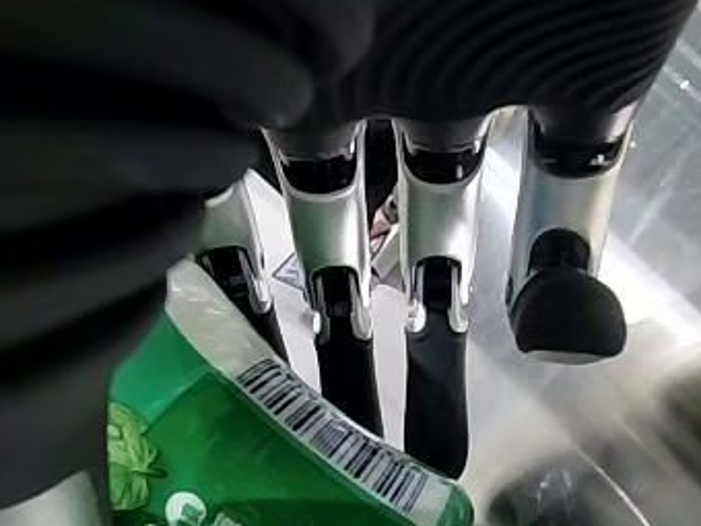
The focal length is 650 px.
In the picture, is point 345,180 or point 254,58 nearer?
point 254,58

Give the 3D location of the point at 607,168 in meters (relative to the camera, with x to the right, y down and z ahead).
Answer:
(0.041, -0.015, 0.108)

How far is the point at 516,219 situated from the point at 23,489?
85 mm

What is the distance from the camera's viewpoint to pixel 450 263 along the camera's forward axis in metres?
0.144

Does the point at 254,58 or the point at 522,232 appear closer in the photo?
the point at 254,58

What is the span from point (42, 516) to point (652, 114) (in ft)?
0.717

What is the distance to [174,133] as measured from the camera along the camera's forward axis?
6.3 centimetres

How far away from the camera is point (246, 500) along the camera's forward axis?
0.092 meters

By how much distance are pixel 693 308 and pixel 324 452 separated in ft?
0.388

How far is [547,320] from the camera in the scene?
4.02 inches

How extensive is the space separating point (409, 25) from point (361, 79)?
0.010 m

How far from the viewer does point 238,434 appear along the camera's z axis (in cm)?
9.8

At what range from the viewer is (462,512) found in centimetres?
10.6

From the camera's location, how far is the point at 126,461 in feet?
0.315

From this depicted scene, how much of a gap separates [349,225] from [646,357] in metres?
0.084

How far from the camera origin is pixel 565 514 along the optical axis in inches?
5.52

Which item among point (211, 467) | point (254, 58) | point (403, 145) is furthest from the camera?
point (403, 145)

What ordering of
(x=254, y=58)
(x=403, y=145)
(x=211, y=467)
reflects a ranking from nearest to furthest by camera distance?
(x=254, y=58), (x=211, y=467), (x=403, y=145)

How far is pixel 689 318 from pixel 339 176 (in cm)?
9.9

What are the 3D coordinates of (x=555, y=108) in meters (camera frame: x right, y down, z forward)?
(0.028, -0.020, 0.091)

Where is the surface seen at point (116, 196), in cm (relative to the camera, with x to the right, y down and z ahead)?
(-2.2, -0.6, 6.4)

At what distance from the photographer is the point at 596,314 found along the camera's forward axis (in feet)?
0.335

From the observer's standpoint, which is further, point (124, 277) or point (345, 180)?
point (345, 180)
